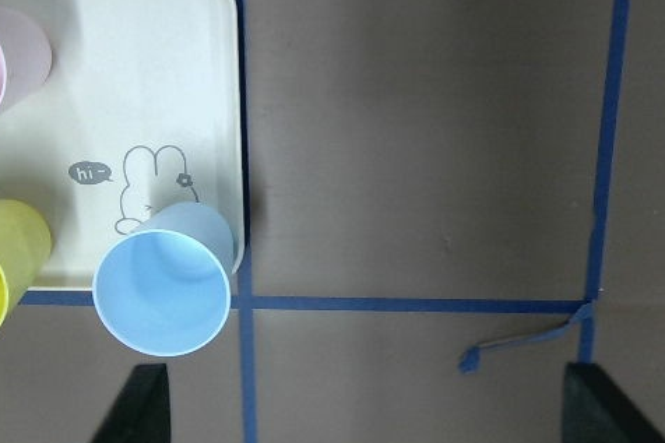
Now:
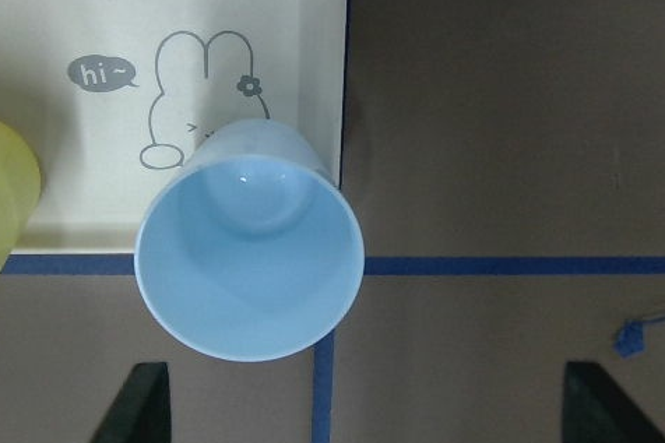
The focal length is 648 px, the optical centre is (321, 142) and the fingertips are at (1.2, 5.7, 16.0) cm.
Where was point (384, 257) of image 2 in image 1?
[284, 296]
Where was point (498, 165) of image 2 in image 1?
[359, 232]
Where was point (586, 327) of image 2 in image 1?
[436, 351]
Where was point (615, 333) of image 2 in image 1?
[459, 355]
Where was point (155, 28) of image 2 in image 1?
[123, 144]
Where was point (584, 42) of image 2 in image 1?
[411, 150]
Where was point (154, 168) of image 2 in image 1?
[124, 234]
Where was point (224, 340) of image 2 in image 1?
[153, 343]
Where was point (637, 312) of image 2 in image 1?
[474, 340]
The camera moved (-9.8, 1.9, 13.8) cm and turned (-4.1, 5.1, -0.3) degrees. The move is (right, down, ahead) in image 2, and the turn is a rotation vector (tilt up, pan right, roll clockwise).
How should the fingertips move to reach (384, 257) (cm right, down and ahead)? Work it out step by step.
Same point in image 1: (284, 296)
Lens distortion: small
Corrected for the turn = (284, 296) rotated by (4.1, -5.1, 0.3) degrees = (226, 249)
Disparity in x = 226 - 384 = -158 px
Pixels from centre = 226 - 321 = -95 px
Depth = (focal length * move right - pixels from centre * move ahead) / disparity = (648 * (-9.8) - (-95) * 13.8) / (-158) = (-6350.4 - (-1311)) / (-158) = -5039.4 / (-158) = 31.9 cm
Right of the camera = (x - centre x) * depth / focal length = (384 - 321) * 31.9 / 648 = 3.1 cm
Down from the camera = (y - centre y) * depth / focal length = (257 - 142) * 31.9 / 648 = 5.7 cm
From the fingertips = (right, down, depth) - fingertips = (3.1, 5.7, 31.9) - (1.2, 5.7, 16.0) = (1.9, 0.0, 15.9) cm
Would closing now pinch that exact spot? no
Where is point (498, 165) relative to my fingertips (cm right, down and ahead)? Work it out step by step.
Same point in image 1: (359, 232)
Lens distortion: small
Corrected for the turn = (359, 232) rotated by (4.1, -5.1, 0.3) degrees = (301, 185)
Disparity in x = 301 - 498 = -197 px
Pixels from centre = 301 - 321 = -20 px
Depth = (focal length * move right - pixels from centre * move ahead) / disparity = (648 * (-9.8) - (-20) * 13.8) / (-197) = (-6350.4 - (-276)) / (-197) = -6074.4 / (-197) = 30.8 cm
Right of the camera = (x - centre x) * depth / focal length = (498 - 321) * 30.8 / 648 = 8.4 cm
Down from the camera = (y - centre y) * depth / focal length = (165 - 142) * 30.8 / 648 = 1.1 cm
From the fingertips = (right, down, depth) - fingertips = (8.4, 1.1, 30.8) - (1.2, 5.7, 16.0) = (7.2, -4.6, 14.8) cm
Would closing now pinch that exact spot? no
